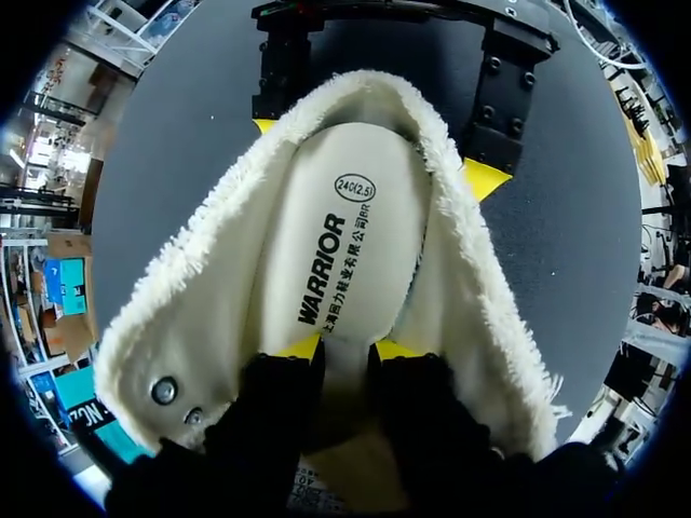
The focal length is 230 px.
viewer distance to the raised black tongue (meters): raised black tongue not visible
thin cream insole (x, y): (346, 236)
